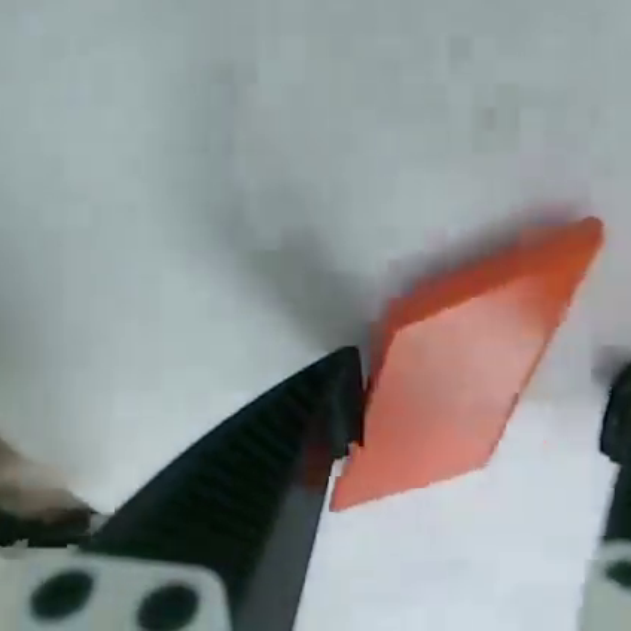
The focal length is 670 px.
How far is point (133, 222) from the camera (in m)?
0.120
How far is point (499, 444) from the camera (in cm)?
13.9
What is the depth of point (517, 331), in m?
0.122
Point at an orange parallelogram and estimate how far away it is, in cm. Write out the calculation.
Pixel: (473, 365)
Opposite edges: (381, 320), (519, 393)
Span in pixels = √((519 - 381)² + (393 - 320)²) = 156 px
Physical span ≈ 3.0 cm
Depth = focal length × physical span / span in pixels = 670 × 3.0 / 156 = 12.9 cm
